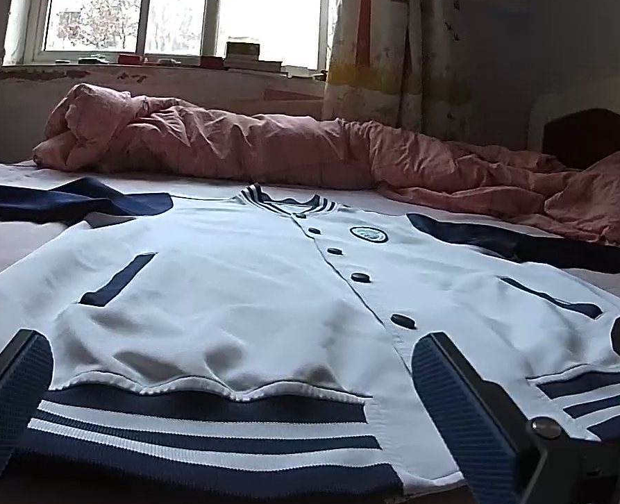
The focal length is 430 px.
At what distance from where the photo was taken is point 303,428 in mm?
159

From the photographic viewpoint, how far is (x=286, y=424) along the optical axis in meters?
0.160

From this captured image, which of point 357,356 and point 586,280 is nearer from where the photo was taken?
point 357,356

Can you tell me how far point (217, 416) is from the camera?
0.156 meters

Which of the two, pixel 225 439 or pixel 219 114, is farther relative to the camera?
pixel 219 114

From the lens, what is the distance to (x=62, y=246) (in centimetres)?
31.6

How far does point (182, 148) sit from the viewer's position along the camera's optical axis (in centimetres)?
106.0

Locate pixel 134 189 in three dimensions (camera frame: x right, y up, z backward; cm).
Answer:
(-34.5, 12.2, -78.6)

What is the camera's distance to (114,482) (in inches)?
4.60

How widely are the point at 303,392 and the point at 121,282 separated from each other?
0.579 feet

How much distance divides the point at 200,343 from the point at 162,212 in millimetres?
429

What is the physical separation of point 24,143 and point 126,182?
2.528 feet

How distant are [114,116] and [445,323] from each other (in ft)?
3.200

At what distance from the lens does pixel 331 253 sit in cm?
50.1

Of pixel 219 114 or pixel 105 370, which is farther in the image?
pixel 219 114

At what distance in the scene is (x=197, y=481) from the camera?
0.383 ft

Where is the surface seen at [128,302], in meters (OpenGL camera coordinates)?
(-0.114, -0.034, -0.253)

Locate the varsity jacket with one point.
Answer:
[232,303]
